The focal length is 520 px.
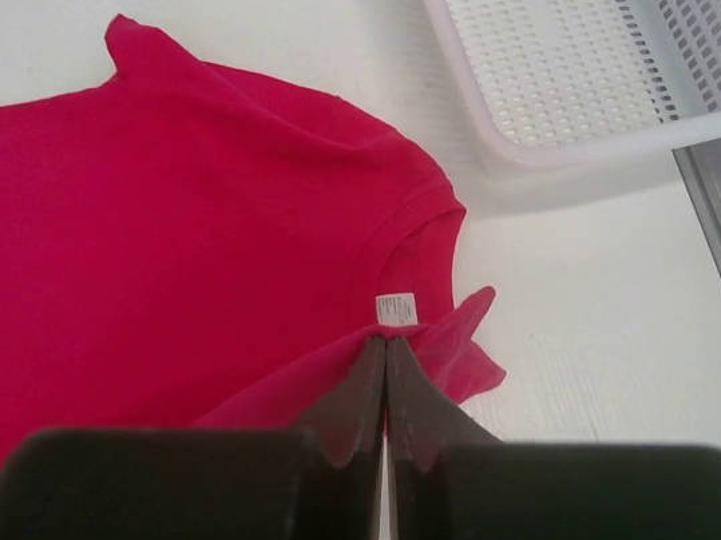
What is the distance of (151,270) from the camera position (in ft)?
1.260

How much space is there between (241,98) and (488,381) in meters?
0.273

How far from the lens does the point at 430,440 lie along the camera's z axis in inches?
2.96

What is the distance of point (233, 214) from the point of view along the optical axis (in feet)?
1.304

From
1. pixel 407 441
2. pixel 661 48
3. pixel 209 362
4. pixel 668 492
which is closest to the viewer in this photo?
pixel 668 492

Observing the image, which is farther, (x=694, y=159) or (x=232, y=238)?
(x=694, y=159)

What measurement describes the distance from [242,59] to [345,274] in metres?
0.211

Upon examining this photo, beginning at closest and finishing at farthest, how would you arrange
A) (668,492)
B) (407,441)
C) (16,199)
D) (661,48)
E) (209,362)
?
(668,492) < (407,441) < (209,362) < (16,199) < (661,48)

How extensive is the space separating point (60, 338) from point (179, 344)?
83 mm

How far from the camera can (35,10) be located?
461 mm

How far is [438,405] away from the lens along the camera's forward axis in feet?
0.300

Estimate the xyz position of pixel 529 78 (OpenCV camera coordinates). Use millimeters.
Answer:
(143, -163, 439)

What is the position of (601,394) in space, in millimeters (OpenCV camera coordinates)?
(175, 91, 366)

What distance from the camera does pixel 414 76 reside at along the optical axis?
17.43 inches

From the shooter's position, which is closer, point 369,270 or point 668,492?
point 668,492

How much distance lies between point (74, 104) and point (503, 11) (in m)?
0.367

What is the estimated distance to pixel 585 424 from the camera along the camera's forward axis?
14.19 inches

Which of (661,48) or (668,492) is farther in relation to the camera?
(661,48)

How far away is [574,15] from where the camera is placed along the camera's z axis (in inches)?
18.08

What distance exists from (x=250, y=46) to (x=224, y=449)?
0.469m

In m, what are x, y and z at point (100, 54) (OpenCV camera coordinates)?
(-0.215, -0.179, 0.447)

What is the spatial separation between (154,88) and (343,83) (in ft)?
0.479

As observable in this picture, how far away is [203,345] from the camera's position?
363mm
